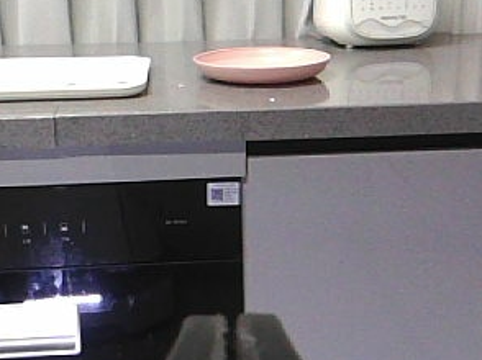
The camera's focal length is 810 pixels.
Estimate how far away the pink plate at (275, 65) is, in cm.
115.1
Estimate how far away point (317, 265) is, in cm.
104.7
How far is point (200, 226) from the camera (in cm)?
102.4
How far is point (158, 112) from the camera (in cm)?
98.2
